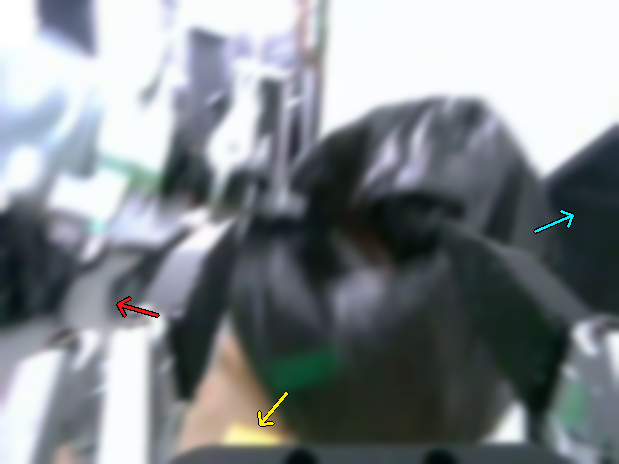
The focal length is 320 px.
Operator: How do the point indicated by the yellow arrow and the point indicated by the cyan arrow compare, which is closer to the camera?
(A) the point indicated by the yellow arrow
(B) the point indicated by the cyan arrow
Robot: B
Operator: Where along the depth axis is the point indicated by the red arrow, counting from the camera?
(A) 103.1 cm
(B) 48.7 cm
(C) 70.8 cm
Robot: A
